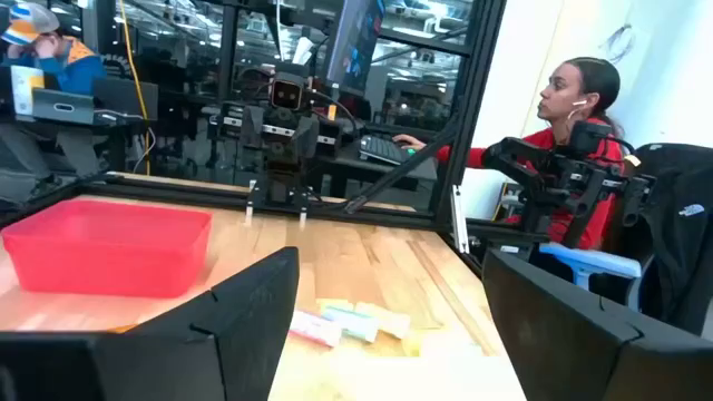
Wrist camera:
fingertip-to-pink bin at (93, 246) distance (centimeters): 38.6
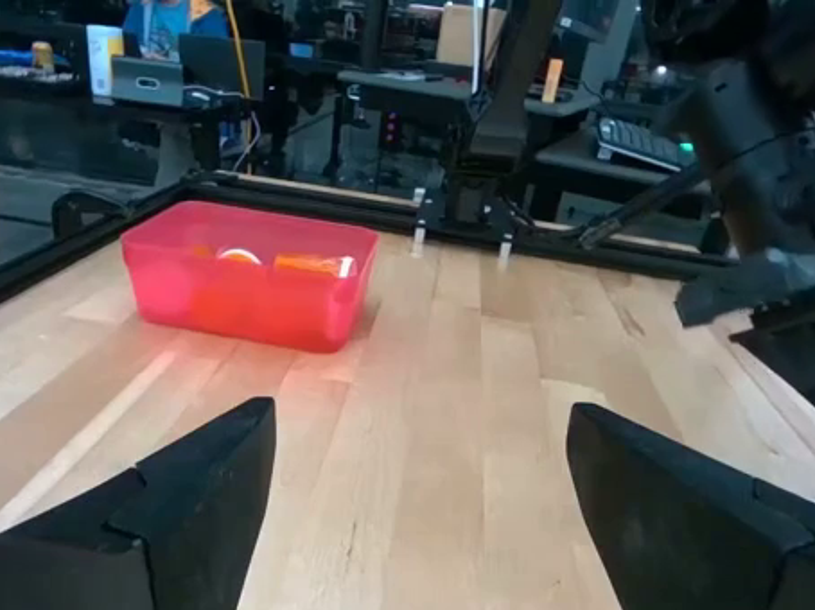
fingertip-to-red bin at (252, 275) distance (centimeters): 32.4
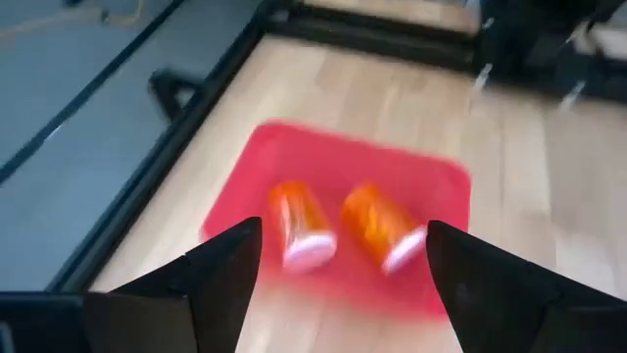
fingertip-to-white cap at (310, 251) distance (centimeters): 13.3
